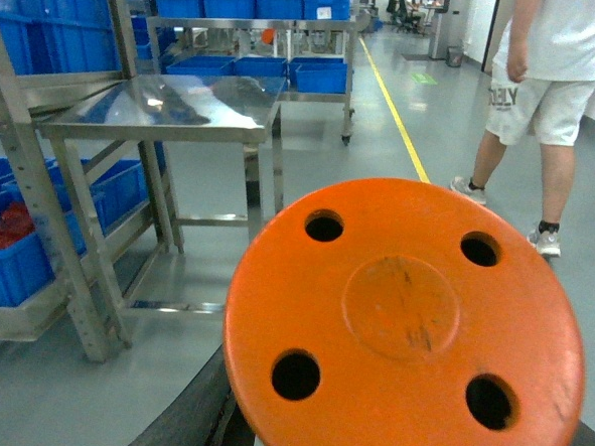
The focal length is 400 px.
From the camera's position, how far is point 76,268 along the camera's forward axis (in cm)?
113.1

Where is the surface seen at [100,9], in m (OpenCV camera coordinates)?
(-0.653, -0.709, 1.356)

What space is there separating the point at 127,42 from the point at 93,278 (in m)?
0.808

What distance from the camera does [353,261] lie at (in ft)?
0.272

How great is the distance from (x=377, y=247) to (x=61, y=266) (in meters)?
1.208

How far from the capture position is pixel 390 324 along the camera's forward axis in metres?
0.075

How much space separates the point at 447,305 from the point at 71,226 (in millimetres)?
1412

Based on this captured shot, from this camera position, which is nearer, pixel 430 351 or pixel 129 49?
pixel 430 351

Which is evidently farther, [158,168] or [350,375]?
[158,168]

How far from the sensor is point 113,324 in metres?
1.339

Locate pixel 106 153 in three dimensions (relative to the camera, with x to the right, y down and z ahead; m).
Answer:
(-0.559, -0.203, 1.196)

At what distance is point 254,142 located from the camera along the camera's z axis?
3.148ft

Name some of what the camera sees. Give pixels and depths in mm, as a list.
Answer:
- orange cap (405, 323): 75 mm

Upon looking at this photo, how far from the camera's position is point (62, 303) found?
1.162 metres

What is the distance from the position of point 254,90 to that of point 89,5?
23.12 inches

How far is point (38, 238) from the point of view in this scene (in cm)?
108.6

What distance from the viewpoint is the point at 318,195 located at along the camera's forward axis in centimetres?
9.1

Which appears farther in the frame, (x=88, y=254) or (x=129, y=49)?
(x=129, y=49)
